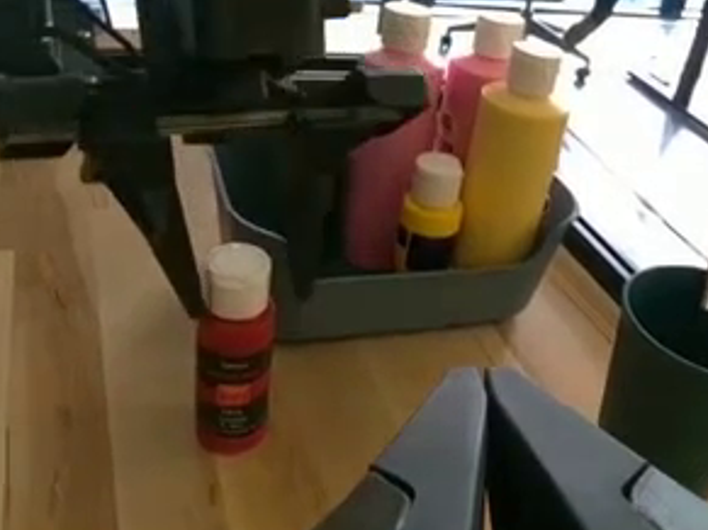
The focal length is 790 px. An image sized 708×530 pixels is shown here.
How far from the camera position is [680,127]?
308.9 cm

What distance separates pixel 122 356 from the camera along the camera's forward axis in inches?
16.73

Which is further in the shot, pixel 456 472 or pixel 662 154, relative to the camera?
pixel 662 154

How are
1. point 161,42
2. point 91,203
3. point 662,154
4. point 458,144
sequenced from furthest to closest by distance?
point 662,154 > point 91,203 > point 458,144 > point 161,42

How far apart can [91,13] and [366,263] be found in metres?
0.380

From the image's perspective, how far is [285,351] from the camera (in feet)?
1.450

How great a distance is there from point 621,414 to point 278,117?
0.650ft

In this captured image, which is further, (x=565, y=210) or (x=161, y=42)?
(x=565, y=210)

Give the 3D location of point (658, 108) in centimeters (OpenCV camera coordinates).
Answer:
(129.8, -66.9, 325.1)

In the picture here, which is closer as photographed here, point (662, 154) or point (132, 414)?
point (132, 414)

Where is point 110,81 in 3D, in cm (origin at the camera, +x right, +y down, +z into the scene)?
(-9.3, -7.1, 31.2)

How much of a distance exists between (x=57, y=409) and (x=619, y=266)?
36.1 cm

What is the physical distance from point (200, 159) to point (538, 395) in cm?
54.0

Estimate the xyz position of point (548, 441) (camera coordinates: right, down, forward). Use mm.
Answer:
(20, 18, 79)

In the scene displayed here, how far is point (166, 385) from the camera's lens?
1.348 feet

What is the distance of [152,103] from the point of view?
1.042 ft

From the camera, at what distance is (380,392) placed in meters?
0.422

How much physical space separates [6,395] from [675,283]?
323mm

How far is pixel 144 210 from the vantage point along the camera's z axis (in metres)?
0.322

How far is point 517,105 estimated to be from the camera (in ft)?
1.341

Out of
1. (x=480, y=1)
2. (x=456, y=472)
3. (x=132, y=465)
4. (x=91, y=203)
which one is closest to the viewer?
(x=456, y=472)

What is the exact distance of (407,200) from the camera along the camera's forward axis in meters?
0.438

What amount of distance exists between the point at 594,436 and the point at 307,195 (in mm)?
278
